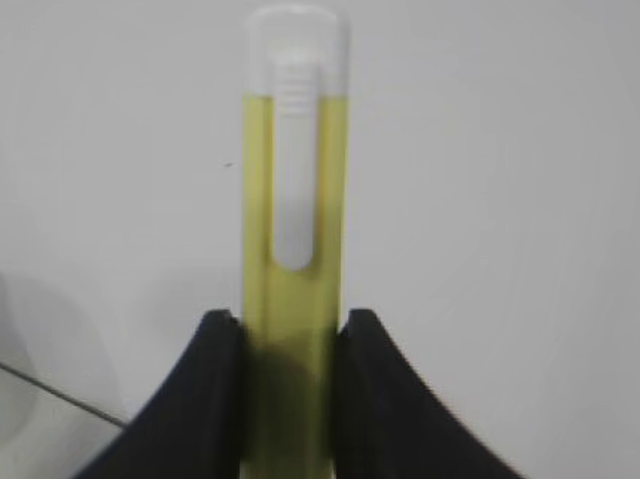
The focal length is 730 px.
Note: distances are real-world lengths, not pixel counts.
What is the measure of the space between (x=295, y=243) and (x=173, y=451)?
0.035m

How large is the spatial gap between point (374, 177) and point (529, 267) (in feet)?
0.341

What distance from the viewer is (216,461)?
0.258ft

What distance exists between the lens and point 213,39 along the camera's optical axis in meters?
0.538

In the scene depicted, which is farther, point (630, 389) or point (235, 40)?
point (235, 40)

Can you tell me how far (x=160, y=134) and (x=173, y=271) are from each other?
0.114 meters

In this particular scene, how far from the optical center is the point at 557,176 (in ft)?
1.501

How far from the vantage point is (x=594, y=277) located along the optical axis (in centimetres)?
40.5

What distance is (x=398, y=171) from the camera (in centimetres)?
45.2

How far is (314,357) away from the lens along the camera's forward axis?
0.358 ft

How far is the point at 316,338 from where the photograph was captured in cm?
10.8

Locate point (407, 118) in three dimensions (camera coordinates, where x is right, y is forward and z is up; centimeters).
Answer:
(5.8, 48.8, 8.1)

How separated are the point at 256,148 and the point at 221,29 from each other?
1.566ft

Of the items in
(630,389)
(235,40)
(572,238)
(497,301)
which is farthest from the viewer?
(235,40)

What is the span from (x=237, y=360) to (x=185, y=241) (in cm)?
30.8

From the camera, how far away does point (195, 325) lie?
366 millimetres

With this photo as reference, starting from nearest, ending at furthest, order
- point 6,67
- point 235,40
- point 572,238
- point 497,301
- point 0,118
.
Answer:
point 497,301, point 572,238, point 0,118, point 6,67, point 235,40

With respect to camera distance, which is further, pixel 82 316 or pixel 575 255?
pixel 575 255

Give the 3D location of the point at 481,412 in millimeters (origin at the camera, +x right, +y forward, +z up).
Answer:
(73, 345, -78)

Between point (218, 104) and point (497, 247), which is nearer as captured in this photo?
point (497, 247)

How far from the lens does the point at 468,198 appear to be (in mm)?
440

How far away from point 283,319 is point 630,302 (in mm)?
333

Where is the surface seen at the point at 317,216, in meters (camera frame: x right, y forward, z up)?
(0.000, 0.103, 0.003)
